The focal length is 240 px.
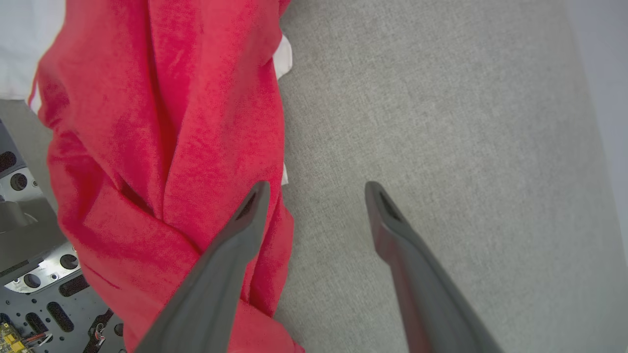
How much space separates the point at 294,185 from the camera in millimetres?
177

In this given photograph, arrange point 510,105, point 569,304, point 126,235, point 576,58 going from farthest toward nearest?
point 569,304 > point 576,58 > point 510,105 > point 126,235

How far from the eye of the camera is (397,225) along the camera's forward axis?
0.081m

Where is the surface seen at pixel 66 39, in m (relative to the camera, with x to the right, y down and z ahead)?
(-0.130, -0.072, 0.119)

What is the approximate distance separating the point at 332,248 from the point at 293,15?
0.561 feet

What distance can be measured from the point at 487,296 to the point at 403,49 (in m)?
0.232

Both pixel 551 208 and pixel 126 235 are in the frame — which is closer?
pixel 126 235

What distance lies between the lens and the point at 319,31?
0.543 ft

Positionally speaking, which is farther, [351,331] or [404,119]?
[351,331]

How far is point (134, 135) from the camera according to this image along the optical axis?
13.5 centimetres

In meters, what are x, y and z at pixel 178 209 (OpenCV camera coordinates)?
(-0.081, 0.021, 0.144)

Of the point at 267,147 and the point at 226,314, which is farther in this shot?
the point at 267,147

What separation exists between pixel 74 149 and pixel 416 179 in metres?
0.231

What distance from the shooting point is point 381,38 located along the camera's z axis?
17.3cm

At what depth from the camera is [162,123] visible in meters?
0.144

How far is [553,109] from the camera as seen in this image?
0.213m

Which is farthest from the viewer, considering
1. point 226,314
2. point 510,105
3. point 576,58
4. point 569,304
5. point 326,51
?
point 569,304

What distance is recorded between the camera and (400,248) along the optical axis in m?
0.075

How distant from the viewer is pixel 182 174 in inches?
5.37

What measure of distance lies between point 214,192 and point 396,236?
10.3 cm

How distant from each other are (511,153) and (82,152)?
32.0 cm

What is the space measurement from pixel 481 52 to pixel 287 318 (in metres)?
0.269

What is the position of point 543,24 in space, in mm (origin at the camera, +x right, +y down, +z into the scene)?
(212, -138, 206)
